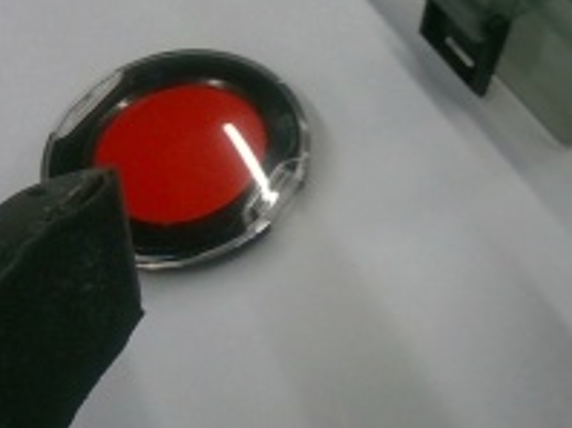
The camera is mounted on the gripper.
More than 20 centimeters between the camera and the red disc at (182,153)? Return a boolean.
False

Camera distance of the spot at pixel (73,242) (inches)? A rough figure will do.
3

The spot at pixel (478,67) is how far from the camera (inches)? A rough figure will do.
6

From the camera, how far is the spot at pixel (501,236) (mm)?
140

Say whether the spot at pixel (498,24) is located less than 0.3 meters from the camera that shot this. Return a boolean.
True

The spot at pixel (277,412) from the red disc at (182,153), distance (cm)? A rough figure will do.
6

